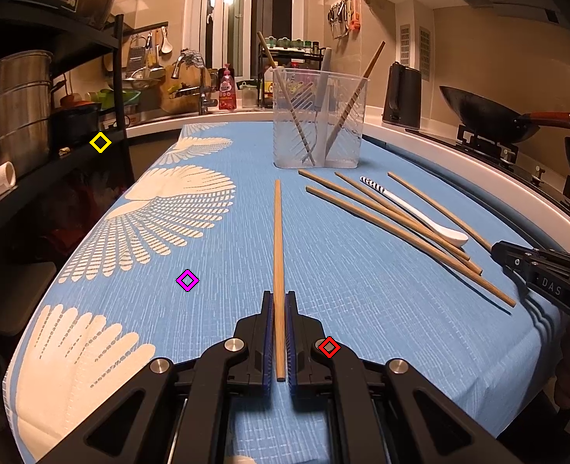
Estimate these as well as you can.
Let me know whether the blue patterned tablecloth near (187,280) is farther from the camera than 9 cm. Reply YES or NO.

YES

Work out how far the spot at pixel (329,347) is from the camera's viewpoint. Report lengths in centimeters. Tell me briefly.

Somewhere near 7.5 cm.

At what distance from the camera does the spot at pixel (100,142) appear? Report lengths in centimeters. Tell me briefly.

Somewhere near 55.6 cm.

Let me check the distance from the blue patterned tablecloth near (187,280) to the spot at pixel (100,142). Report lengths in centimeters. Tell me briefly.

Somewhere around 73.5 cm.

